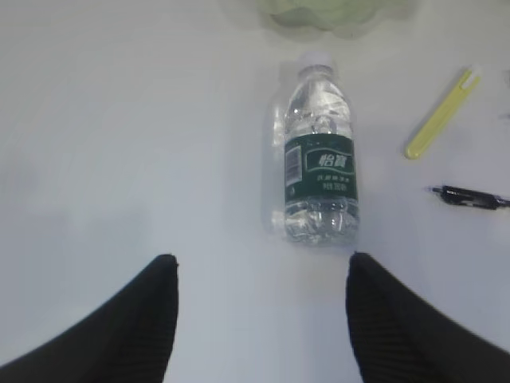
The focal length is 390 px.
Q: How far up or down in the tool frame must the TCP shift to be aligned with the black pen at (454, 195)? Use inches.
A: down 2.7
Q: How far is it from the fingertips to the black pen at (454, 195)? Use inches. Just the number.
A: 11.7
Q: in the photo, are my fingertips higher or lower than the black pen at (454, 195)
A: lower
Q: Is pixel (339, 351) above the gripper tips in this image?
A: no
